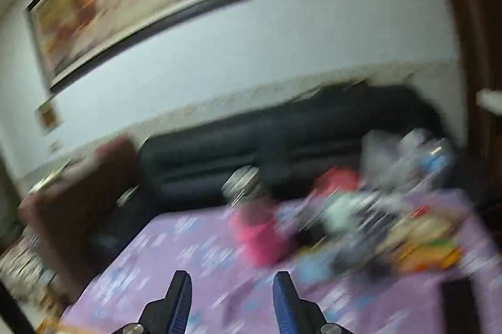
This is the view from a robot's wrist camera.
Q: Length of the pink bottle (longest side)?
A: 0.189 m
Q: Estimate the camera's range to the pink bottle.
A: 0.471 m
